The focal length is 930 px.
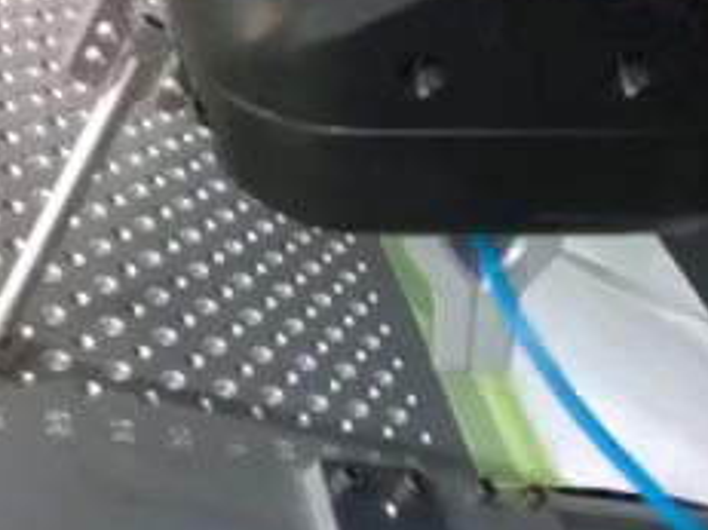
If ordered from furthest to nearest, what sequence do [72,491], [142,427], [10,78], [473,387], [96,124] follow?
[473,387] > [10,78] > [142,427] > [72,491] > [96,124]

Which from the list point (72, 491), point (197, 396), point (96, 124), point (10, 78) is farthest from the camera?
point (10, 78)

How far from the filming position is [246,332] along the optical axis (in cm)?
36.4

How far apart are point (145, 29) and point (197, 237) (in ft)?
0.568

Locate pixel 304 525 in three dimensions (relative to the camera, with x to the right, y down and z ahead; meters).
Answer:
(-0.016, 0.087, 0.310)

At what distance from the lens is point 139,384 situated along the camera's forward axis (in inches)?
12.37

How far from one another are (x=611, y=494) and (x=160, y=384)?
235mm

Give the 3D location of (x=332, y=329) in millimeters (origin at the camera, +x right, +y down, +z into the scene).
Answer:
(-9, 28, 398)

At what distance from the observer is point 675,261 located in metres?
0.745

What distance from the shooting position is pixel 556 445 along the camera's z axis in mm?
432

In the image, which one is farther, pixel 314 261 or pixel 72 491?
pixel 314 261

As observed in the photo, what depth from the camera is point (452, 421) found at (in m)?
0.398

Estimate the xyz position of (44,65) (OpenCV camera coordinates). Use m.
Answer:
(-0.136, -0.087, 0.423)

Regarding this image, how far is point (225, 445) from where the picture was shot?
31.6 centimetres

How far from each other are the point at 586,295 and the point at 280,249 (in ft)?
0.806

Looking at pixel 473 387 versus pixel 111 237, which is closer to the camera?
pixel 111 237

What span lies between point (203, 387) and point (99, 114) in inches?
4.75

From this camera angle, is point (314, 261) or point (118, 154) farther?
point (314, 261)

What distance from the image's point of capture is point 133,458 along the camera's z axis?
0.956 feet

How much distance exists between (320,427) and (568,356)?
206 millimetres

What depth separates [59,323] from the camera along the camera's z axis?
1.033 feet

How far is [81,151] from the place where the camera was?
0.249 metres

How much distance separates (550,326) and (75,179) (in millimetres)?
329
